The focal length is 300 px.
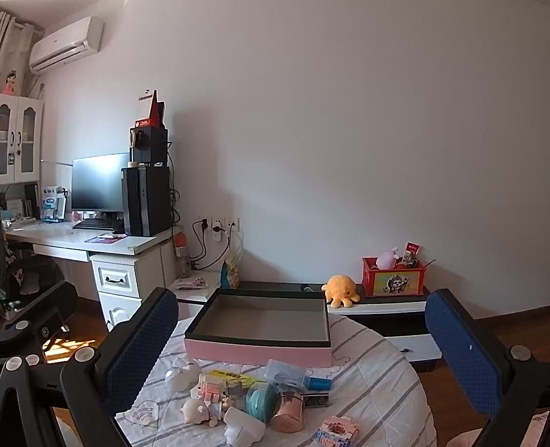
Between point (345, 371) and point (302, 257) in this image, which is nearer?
point (345, 371)

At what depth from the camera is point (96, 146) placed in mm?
1803

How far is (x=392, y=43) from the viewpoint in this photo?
1463mm

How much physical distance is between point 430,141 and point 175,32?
1.798m

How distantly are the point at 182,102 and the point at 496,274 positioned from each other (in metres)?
2.363

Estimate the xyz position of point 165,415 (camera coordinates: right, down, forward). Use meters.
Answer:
(-0.173, 0.295, 0.362)

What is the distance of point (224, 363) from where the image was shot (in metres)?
0.523

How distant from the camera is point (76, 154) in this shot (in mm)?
1840

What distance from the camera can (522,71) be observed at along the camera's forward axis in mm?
1329

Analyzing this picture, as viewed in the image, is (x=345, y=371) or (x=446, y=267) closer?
(x=345, y=371)

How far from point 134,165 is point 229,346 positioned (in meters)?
1.243

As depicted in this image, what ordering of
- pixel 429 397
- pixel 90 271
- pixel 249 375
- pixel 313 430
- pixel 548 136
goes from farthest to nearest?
pixel 90 271 → pixel 548 136 → pixel 429 397 → pixel 249 375 → pixel 313 430

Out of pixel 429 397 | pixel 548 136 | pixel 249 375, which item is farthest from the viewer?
pixel 548 136

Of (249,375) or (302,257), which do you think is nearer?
(249,375)

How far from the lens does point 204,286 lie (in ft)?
5.065

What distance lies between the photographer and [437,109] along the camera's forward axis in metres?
1.489

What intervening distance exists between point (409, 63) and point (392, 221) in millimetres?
978

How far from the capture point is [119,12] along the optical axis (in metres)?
1.642

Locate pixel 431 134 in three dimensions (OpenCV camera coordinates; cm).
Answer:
(92.1, -52.1, 151.8)

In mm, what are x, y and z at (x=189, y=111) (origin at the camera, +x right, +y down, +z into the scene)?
(-538, -682, 1681)

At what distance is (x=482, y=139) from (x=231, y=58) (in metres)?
1.657

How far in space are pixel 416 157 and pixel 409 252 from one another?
1.856 feet

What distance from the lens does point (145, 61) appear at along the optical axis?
1673 millimetres
